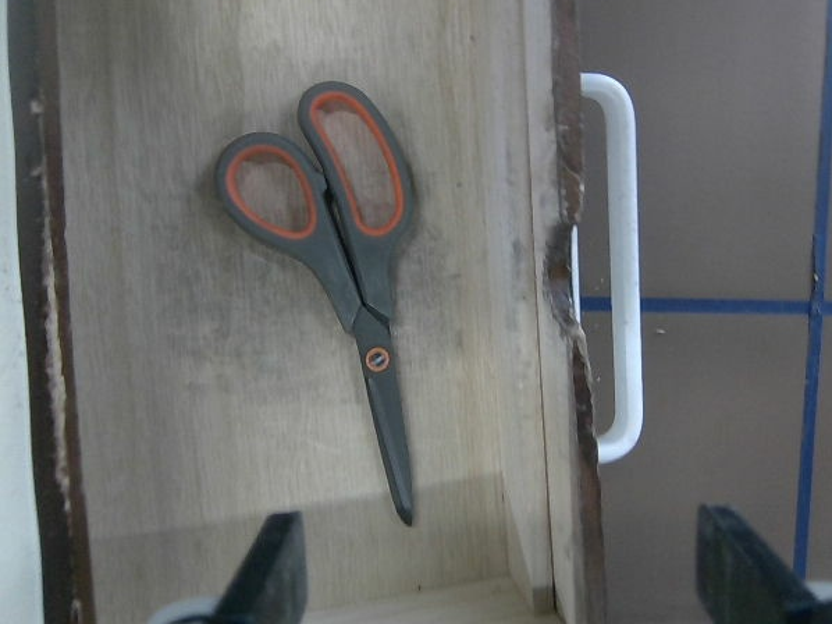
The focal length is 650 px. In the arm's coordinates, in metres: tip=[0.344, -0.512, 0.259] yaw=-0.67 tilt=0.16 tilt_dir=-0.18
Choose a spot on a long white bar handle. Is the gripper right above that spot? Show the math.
Long white bar handle: at (601, 88)
Going straight down, the gripper lands at: (434, 408)
Error right in the image ≈ 0.066 m
Error up in the image ≈ 0.135 m
Image right, in the arm's axes = (cos(yaw), sin(yaw)) = (cos(-0.67), sin(-0.67)) = (0.784, -0.621)
Image up, in the arm's axes = (-sin(yaw), cos(yaw)) = (0.621, 0.784)
Move = error right × image right + error up × image up = 0.066 × (0.784, -0.621) + 0.135 × (0.621, 0.784) = (0.136, 0.065) m
New position = tip + move = (0.344, -0.512) + (0.136, 0.065) = (0.480, -0.447) m
Distance to move = √(0.136² + 0.065²) = 0.151 m
Lined up (within 0.02 m)? 0.151 ≥ 0.02, so no
